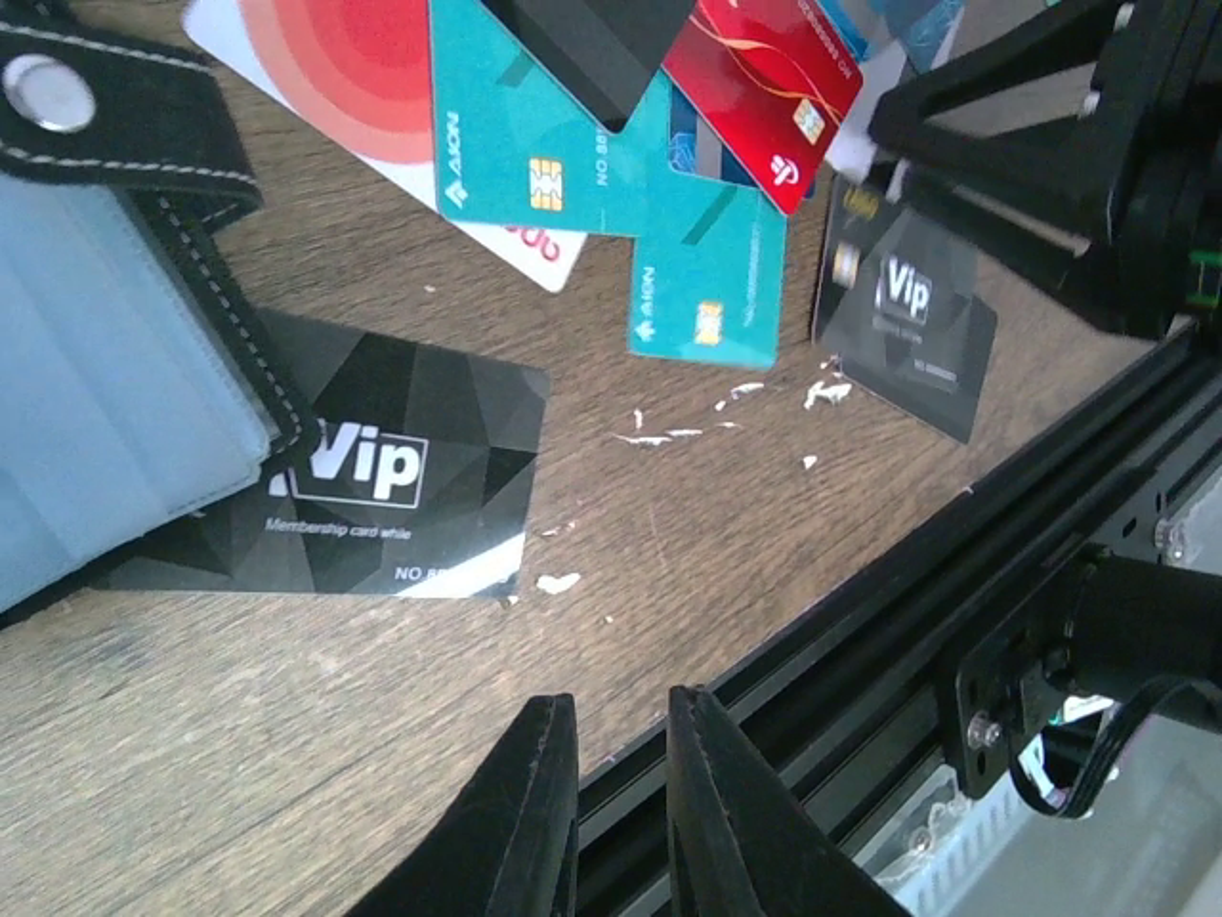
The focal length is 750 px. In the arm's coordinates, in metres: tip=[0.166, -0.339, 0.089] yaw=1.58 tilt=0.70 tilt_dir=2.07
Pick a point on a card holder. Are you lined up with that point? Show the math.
Card holder: at (96, 363)
Where the gripper would land, going straight down: (395, 591)
Error right in the image ≈ -0.051 m
Error up in the image ≈ 0.048 m
Image right, in the arm's axes = (cos(yaw), sin(yaw)) = (cos(1.58), sin(1.58)) = (-0.009, 1.000)
Image up, in the arm's axes = (-sin(yaw), cos(yaw)) = (-1.000, -0.009)
Move = error right × image right + error up × image up = -0.051 × (-0.009, 1.000) + 0.048 × (-1.000, -0.009) = (-0.048, -0.051) m
Goal = tip + move = (0.166, -0.339) + (-0.048, -0.051) = (0.118, -0.390) m
Distance to move = √((-0.048)² + (-0.051)²) = 0.070 m
Lined up (within 0.02 m)? 0.070 ≥ 0.02, so no
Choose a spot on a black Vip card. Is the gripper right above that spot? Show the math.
Black Vip card: at (401, 478)
Where the gripper would land, going straight down: (395, 591)
Error right in the image ≈ 0.002 m
Error up in the image ≈ 0.024 m
Image right, in the arm's axes = (cos(yaw), sin(yaw)) = (cos(1.58), sin(1.58)) = (-0.009, 1.000)
Image up, in the arm's axes = (-sin(yaw), cos(yaw)) = (-1.000, -0.009)
Move = error right × image right + error up × image up = 0.002 × (-0.009, 1.000) + 0.024 × (-1.000, -0.009) = (-0.024, 0.002) m
Goal = tip + move = (0.166, -0.339) + (-0.024, 0.002) = (0.142, -0.337) m
Distance to move = √((-0.024)² + 0.002²) = 0.024 m
Lined up (within 0.02 m)? 0.024 ≥ 0.02, so no
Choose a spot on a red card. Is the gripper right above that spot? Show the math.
Red card: at (774, 77)
Where the gripper would land, going straight down: (395, 591)
Error right in the image ≈ 0.109 m
Error up in the image ≈ 0.126 m
Image right, in the arm's axes = (cos(yaw), sin(yaw)) = (cos(1.58), sin(1.58)) = (-0.009, 1.000)
Image up, in the arm's axes = (-sin(yaw), cos(yaw)) = (-1.000, -0.009)
Move = error right × image right + error up × image up = 0.109 × (-0.009, 1.000) + 0.126 × (-1.000, -0.009) = (-0.127, 0.108) m
Goal = tip + move = (0.166, -0.339) + (-0.127, 0.108) = (0.039, -0.231) m
Distance to move = √((-0.127)² + 0.108²) = 0.167 m
Lined up (within 0.02 m)? 0.167 ≥ 0.02, so no
